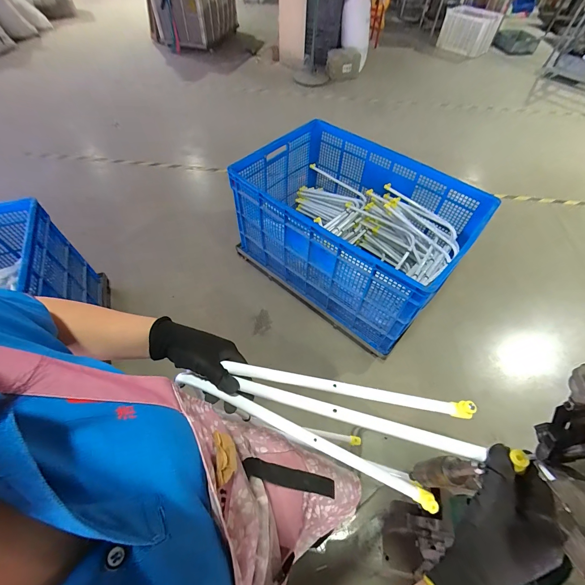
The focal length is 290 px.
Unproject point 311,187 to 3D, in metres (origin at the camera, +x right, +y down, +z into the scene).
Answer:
(0.126, -0.696, 1.937)

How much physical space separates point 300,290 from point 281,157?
0.728 m

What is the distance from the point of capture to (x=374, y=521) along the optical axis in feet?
3.565

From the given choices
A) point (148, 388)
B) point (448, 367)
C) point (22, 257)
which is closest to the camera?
point (148, 388)

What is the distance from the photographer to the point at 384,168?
5.002 ft

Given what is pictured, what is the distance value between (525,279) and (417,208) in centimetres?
79.3

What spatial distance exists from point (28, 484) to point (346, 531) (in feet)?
3.843

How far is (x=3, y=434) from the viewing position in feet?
0.444

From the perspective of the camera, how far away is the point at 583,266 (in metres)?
1.550

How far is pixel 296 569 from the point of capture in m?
1.053

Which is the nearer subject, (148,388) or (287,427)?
(148,388)

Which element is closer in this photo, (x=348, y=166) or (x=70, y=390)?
(x=70, y=390)

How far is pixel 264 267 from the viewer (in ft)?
5.982

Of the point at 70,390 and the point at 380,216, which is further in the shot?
the point at 380,216

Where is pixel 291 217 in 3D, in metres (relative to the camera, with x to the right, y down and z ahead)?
(-0.003, -0.323, 1.265)

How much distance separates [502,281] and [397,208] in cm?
81.4

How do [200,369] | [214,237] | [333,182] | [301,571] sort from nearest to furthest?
1. [200,369]
2. [301,571]
3. [333,182]
4. [214,237]

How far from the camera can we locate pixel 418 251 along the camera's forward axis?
4.837 ft

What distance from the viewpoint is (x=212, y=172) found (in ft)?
8.400

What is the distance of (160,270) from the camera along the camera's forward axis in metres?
2.518

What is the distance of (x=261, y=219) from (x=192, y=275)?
1280 mm

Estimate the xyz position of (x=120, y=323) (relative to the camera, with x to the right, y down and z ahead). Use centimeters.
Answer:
(-23.0, 4.2, 39.4)

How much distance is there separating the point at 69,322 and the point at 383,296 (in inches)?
41.37
